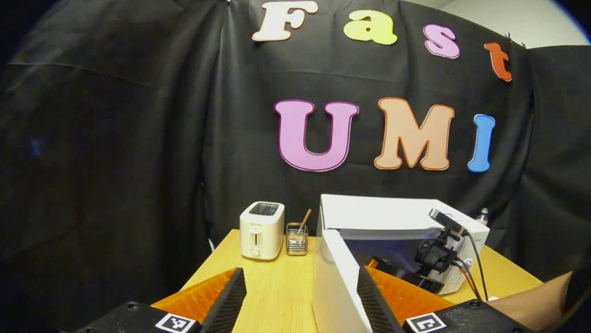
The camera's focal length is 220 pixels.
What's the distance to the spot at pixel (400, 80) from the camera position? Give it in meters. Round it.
Approximately 0.75 meters

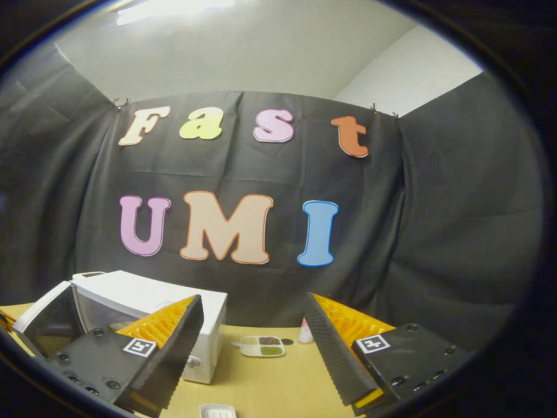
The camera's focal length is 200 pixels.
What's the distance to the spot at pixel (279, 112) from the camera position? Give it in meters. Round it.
Approximately 0.91 meters

